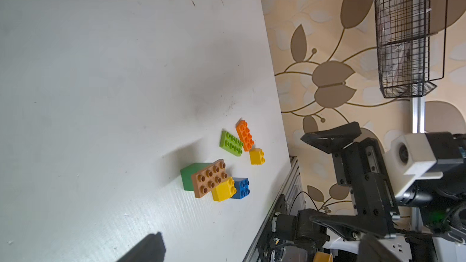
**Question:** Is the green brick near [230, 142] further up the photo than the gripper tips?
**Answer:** Yes.

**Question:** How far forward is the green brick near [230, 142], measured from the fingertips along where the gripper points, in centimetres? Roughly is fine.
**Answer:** Around 29 centimetres forward.

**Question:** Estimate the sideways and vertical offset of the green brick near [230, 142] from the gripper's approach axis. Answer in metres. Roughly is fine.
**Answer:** The gripper should go 0.06 metres left and 0.12 metres down.

